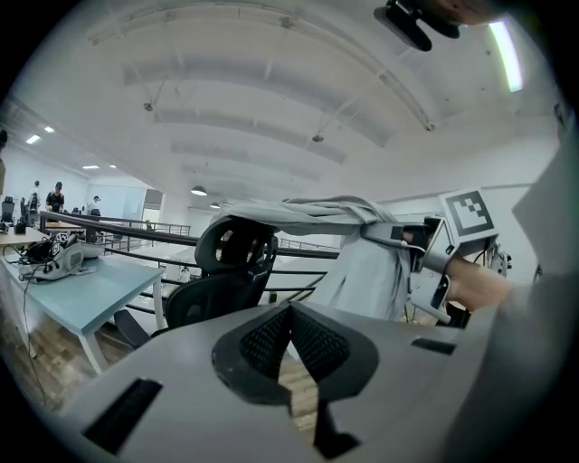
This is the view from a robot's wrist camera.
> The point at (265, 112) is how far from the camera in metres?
Approximately 2.63 m
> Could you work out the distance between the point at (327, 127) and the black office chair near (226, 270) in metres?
Approximately 3.85 m
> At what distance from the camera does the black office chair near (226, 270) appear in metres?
Approximately 0.36 m
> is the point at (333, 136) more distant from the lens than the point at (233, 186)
No
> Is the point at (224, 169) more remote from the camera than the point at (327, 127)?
Yes
